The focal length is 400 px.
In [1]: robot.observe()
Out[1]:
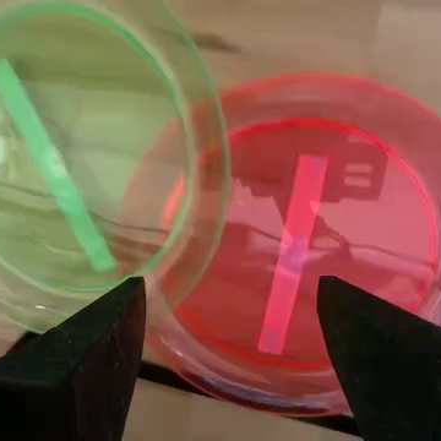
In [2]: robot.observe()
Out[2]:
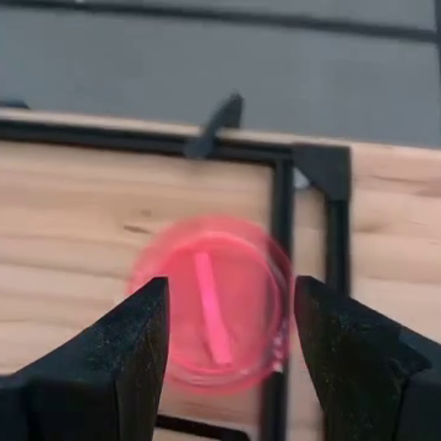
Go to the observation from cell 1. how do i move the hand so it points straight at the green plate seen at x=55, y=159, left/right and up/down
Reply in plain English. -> To point right at the green plate seen at x=55, y=159, I need to shift 78 mm to the left and 18 mm up.
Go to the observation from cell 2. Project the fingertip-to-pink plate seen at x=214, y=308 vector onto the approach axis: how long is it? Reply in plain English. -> Along the gripper's pointing direction, the pink plate seen at x=214, y=308 lies ahead of the fingertips by 229 mm.
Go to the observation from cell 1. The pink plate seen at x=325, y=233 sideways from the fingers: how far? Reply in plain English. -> The side offset from the fingertips to the pink plate seen at x=325, y=233 works out to 45 mm to the right.
